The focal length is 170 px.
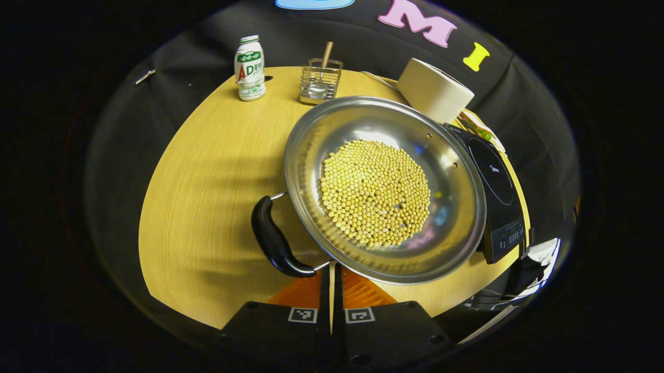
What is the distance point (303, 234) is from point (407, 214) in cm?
13.8

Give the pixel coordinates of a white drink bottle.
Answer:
(249, 68)

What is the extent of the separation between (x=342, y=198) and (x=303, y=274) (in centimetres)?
11.6

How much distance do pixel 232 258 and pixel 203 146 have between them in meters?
0.210

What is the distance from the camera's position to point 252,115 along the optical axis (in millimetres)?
262

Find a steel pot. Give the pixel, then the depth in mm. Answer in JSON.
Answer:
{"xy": [311, 155], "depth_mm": 197}

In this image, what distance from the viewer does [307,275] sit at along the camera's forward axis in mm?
109

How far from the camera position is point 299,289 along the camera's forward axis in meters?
0.093

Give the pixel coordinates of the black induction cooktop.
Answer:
(493,175)

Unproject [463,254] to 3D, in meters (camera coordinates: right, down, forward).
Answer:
(0.150, 0.086, 0.138)

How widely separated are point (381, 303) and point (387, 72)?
83.6cm

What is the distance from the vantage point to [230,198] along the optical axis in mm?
185

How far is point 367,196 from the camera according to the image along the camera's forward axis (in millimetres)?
211

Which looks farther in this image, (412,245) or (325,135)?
(325,135)

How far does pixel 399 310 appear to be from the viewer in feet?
0.190

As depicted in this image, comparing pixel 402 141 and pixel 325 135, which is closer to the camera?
pixel 325 135

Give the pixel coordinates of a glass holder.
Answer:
(320, 80)

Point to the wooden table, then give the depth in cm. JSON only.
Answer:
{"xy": [207, 171], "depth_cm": 19.1}

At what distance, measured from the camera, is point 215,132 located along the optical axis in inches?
8.86

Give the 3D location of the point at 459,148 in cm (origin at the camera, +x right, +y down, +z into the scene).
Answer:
(20.8, -7.9, 21.7)

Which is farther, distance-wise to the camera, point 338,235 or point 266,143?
point 266,143

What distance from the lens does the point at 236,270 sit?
14.5 centimetres
